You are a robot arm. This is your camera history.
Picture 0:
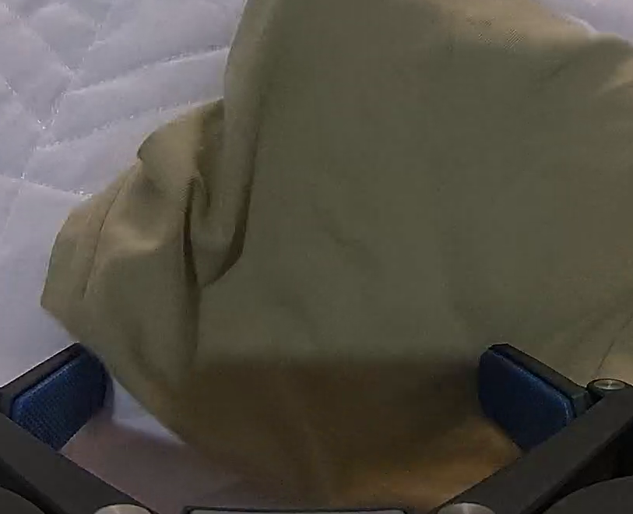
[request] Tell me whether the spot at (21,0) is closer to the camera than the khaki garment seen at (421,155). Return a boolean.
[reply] false
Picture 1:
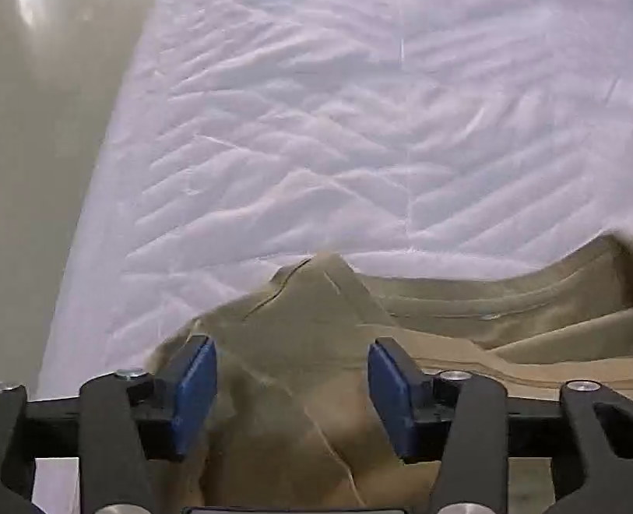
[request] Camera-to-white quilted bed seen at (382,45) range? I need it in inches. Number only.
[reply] 14.6
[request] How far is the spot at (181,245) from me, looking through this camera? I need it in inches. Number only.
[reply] 11.8
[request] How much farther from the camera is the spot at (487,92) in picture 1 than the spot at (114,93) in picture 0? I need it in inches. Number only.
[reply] 7.3
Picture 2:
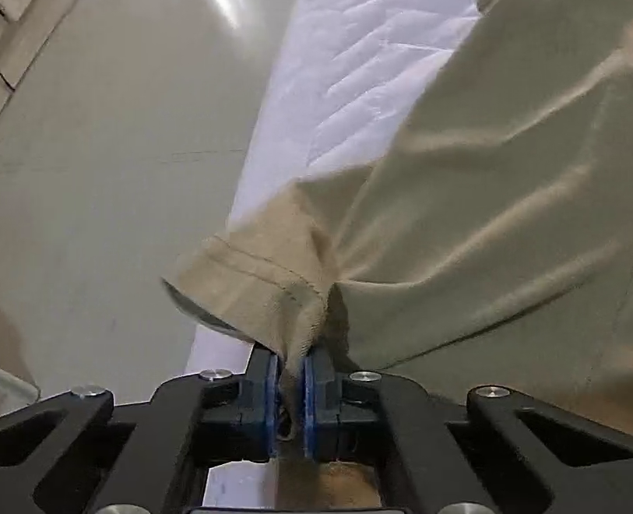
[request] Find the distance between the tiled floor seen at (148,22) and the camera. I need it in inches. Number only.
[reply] 49.6
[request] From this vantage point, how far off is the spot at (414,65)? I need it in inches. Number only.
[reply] 9.1
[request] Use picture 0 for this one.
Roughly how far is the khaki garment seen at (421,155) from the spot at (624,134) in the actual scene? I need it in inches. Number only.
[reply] 2.4
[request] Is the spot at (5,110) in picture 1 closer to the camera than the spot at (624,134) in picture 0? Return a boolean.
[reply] false
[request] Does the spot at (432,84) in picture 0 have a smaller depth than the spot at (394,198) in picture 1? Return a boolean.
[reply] true
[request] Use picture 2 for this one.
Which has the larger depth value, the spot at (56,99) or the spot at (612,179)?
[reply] spot at (56,99)
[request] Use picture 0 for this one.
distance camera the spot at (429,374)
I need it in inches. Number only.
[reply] 5.5
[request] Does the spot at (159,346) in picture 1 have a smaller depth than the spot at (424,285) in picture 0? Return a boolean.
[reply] false
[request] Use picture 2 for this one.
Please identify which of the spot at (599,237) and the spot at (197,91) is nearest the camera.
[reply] spot at (599,237)
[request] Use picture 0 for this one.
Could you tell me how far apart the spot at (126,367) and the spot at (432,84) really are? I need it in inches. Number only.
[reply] 4.0
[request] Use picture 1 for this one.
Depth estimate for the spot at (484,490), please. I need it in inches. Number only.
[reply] 2.6
